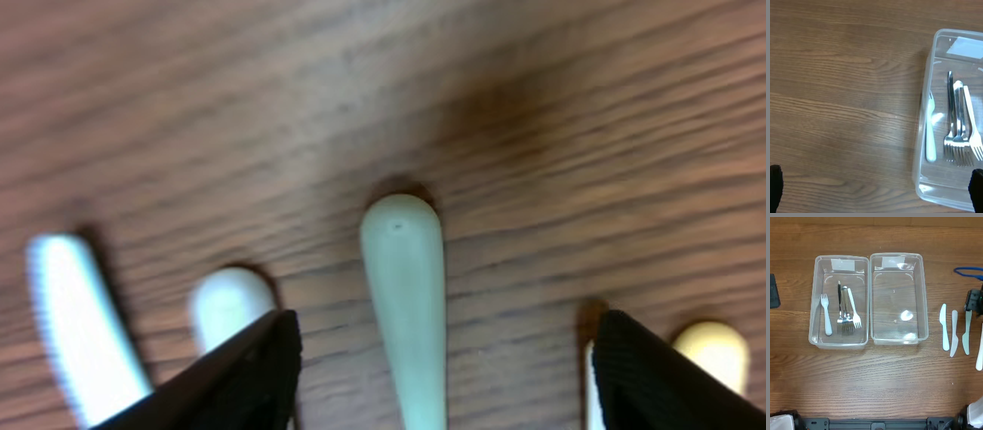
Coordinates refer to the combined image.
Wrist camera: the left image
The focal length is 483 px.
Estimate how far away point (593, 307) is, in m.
0.145
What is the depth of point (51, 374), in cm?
14.4
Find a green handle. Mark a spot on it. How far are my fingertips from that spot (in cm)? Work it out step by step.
Where the fingertips would meet: at (438, 336), depth ≈ 9.5 cm
Green handle: at (404, 297), depth ≈ 13.8 cm
Ahead = object depth - fingertip depth = 13.8 - 9.5 = 4.3 cm
Right of the fingertips ≈ -1.0 cm
Down from the fingertips ≈ 0.4 cm
Straight-line distance = √(ahead² + right² + down²) = √(4.3² + (-1.0)² + 0.4²) = 4.4 cm
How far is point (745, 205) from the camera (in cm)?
14.0
